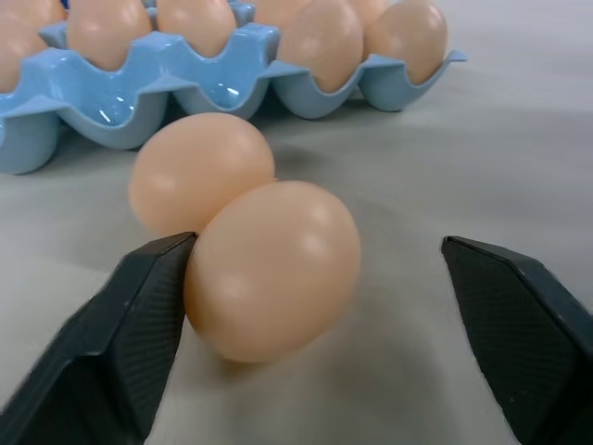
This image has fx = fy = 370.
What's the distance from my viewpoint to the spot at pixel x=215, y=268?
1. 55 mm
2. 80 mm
2
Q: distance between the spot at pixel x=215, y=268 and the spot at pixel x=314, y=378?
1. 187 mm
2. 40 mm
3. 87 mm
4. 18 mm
2
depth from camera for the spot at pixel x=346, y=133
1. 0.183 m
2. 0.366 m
1
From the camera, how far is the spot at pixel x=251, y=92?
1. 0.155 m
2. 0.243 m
1
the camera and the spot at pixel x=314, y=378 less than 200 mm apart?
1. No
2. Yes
2
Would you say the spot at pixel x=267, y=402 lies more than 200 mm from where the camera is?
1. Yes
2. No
2
